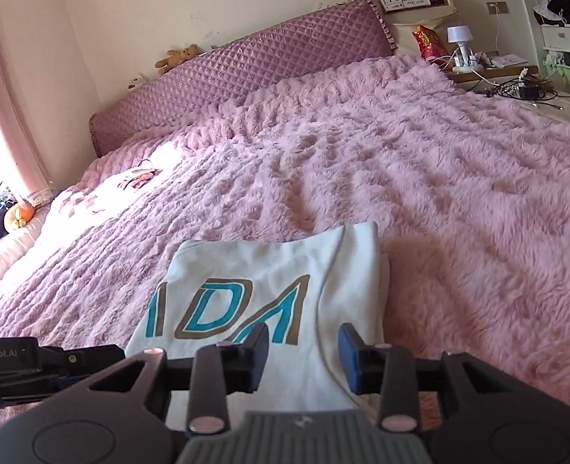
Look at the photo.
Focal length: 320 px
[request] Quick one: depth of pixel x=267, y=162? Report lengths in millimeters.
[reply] roughly 737mm
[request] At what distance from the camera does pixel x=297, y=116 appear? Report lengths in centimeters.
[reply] roughly 136.2cm
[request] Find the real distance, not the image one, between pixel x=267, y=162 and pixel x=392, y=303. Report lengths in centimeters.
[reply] roughly 55.4cm
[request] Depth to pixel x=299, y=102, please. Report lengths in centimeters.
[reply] roughly 140.9cm
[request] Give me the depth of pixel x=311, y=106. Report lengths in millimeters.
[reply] roughly 1364mm
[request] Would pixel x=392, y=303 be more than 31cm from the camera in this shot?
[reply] no
